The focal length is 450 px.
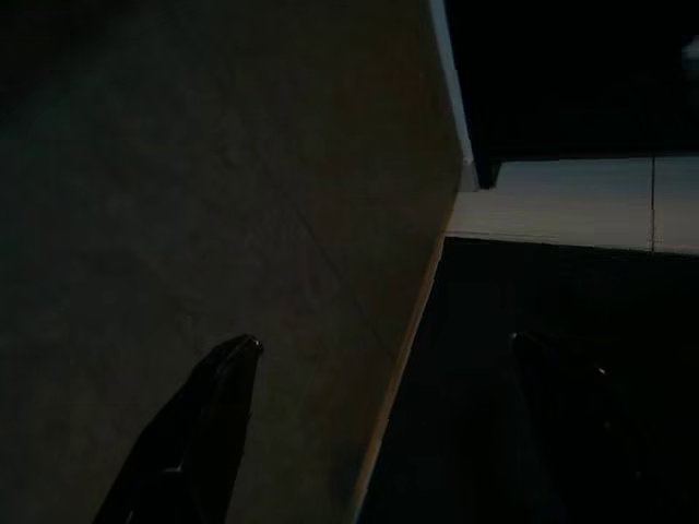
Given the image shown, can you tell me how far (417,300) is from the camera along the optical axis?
841mm

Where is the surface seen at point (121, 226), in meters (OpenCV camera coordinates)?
(-0.163, -0.024, 0.309)

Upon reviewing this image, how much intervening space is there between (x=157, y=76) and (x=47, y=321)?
18.7cm

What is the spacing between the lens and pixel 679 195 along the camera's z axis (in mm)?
865

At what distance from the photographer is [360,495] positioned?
0.715 m

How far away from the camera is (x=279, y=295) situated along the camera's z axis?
0.465 meters

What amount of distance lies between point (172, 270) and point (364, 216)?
319mm

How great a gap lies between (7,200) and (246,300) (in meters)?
0.210

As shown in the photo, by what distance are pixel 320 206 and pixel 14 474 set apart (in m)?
0.361

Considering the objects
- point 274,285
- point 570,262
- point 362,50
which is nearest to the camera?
point 274,285

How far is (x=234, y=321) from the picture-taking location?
411 mm

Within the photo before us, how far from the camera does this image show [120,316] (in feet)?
1.027

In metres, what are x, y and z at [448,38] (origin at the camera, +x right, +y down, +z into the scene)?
(0.179, -0.418, 0.824)

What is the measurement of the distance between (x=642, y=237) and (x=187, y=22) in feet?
2.814

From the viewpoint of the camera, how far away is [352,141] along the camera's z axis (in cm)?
57.2

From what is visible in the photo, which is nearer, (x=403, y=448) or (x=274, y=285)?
(x=274, y=285)

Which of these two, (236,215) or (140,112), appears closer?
(140,112)

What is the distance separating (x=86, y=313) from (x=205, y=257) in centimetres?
10.6

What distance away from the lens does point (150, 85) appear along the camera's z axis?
1.045ft

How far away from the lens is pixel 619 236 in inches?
33.44

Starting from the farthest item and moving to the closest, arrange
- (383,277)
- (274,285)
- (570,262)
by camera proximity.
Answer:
(570,262) → (383,277) → (274,285)

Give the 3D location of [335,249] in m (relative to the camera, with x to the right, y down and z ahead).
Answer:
(-0.022, -0.014, 0.557)

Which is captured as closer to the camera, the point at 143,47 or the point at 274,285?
the point at 143,47
